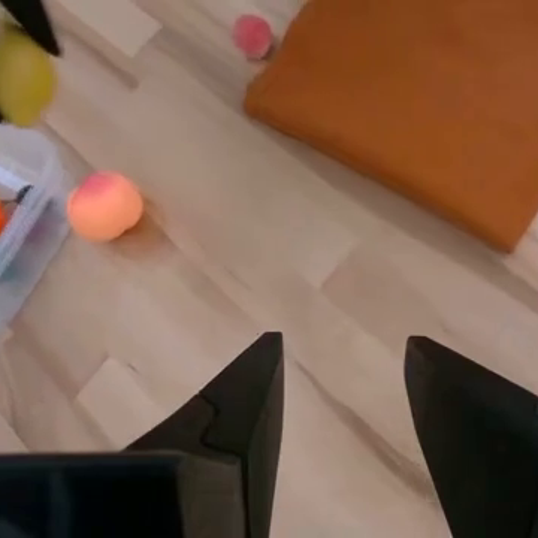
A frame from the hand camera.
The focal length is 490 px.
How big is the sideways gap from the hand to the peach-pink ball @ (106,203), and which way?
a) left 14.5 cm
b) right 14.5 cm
a
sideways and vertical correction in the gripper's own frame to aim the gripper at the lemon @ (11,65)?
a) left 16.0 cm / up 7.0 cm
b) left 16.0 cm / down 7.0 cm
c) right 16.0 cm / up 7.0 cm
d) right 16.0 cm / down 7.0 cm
a
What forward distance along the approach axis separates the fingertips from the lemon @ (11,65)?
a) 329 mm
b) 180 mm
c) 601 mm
b
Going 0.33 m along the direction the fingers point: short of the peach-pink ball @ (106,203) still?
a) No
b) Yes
a
